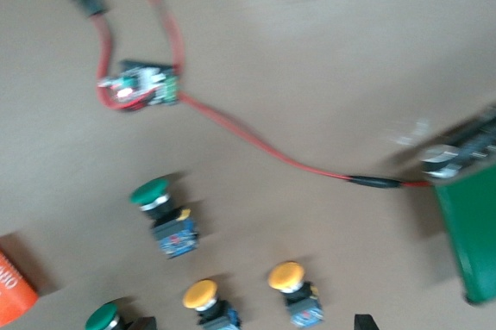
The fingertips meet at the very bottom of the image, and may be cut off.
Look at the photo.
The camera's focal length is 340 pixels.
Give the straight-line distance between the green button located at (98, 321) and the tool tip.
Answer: 29.7 cm
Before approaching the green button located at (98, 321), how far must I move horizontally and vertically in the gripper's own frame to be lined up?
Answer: 19.4 cm left, then 9.7 cm down
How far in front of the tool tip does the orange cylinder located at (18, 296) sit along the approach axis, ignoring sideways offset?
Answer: 18.2 cm
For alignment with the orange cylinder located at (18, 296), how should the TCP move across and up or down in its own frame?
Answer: 26.6 cm left, then 6.0 cm down
